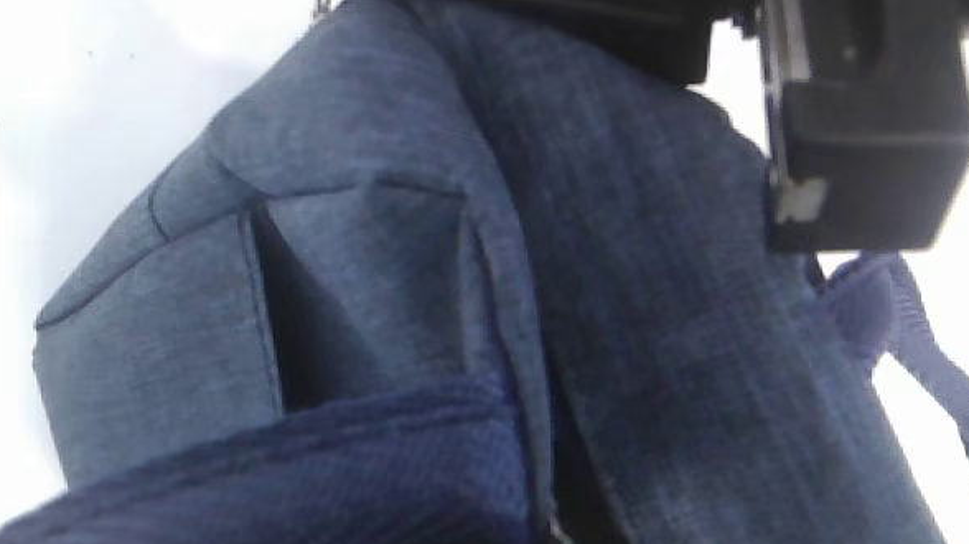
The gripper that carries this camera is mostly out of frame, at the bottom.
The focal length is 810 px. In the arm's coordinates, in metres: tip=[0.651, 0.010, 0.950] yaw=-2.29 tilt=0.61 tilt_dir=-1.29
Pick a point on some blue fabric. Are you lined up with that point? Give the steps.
Blue fabric: at (417, 470)
Going straight down, the gripper lands at: (332, 456)
Gap right in the image ≈ -0.021 m (measured parallel to the ground, though from here the point appears right of the landing spot)
Gap up in the image ≈ 0.011 m
Image right, in the arm's axes = (cos(yaw), sin(yaw)) = (cos(-2.29), sin(-2.29)) = (-0.659, -0.752)
Image up, in the arm's axes = (-sin(yaw), cos(yaw)) = (0.752, -0.659)
Move = gap right · image right + gap up · image up = -0.021 · (-0.659, -0.752) + 0.011 · (0.752, -0.659) = (0.022, 0.009) m
New position = tip + move = (0.651, 0.010) + (0.022, 0.009) = (0.673, 0.019) m
Distance to move = √(0.022² + 0.009²) = 0.024 m
Lined up (within 0.02 m)? 0.024 ≥ 0.02, so no
